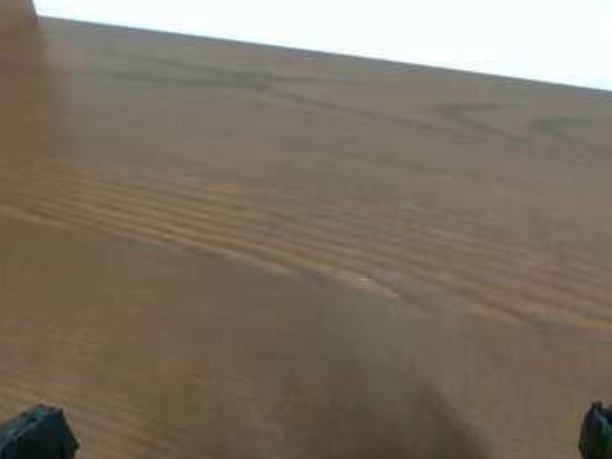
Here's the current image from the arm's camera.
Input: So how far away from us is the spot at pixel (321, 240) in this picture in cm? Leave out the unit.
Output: 36.7
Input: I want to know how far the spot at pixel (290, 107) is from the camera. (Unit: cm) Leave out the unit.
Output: 51.3
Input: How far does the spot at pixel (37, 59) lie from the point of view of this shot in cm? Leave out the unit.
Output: 59.1
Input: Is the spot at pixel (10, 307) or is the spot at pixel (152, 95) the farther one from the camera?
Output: spot at pixel (152, 95)
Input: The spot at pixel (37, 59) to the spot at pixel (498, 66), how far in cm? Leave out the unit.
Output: 48.7
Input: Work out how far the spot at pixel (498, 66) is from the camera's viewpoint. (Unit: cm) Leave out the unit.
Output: 57.1
